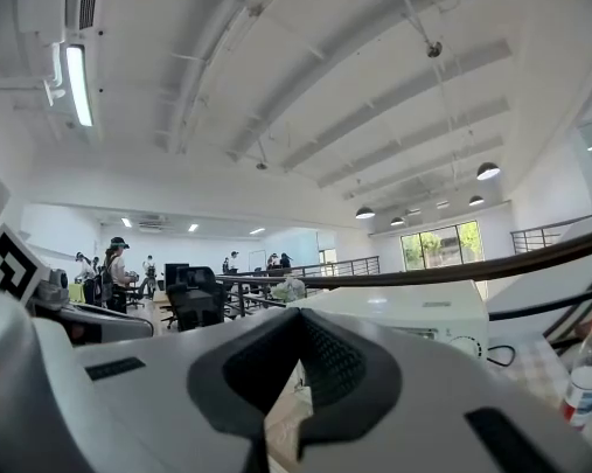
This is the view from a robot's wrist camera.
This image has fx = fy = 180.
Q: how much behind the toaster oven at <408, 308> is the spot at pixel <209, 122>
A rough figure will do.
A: 2.4 m
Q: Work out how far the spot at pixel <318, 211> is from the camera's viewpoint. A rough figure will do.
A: 5.5 m
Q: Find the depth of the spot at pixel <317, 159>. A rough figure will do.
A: 4.3 m
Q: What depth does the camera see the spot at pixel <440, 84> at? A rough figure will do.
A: 1.8 m
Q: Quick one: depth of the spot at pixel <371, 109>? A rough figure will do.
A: 2.7 m
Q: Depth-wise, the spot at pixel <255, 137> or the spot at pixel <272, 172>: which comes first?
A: the spot at pixel <255, 137>
